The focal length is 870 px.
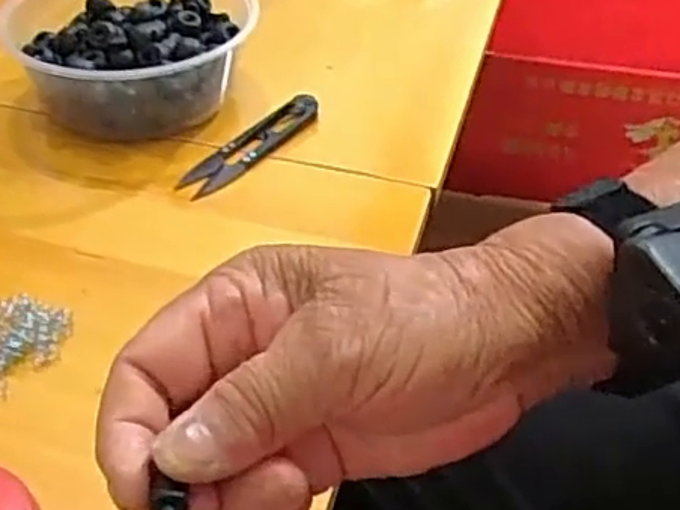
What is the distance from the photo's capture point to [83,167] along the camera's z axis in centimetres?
46.1

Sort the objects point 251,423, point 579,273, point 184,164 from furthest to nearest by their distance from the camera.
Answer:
1. point 184,164
2. point 579,273
3. point 251,423

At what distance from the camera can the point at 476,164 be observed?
0.913 m

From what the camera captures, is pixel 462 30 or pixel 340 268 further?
pixel 462 30

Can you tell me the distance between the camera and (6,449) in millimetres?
330

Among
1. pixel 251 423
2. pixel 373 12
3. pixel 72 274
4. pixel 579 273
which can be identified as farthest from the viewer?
pixel 373 12

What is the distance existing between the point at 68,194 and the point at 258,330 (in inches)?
9.34

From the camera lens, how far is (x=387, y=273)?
24.4cm

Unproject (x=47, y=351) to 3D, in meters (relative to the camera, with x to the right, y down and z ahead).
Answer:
(-0.123, 0.041, 0.364)

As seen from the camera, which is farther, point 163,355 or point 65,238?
point 65,238

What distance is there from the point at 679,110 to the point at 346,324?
2.385ft

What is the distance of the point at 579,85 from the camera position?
86.4 cm

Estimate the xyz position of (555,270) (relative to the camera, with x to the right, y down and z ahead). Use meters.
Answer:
(0.062, 0.004, 0.253)

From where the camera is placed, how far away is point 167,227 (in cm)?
43.1

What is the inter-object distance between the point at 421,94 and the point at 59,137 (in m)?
0.387

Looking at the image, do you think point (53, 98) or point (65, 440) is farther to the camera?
point (53, 98)

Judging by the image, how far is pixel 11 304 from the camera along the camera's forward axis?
377 mm

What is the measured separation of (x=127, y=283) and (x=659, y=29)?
0.985 meters

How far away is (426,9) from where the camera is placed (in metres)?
0.732

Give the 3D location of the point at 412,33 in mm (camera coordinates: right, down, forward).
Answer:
(62, -188, 741)

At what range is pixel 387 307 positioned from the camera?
0.235 metres

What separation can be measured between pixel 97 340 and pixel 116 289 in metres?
0.032

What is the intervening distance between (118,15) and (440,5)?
1.059 ft
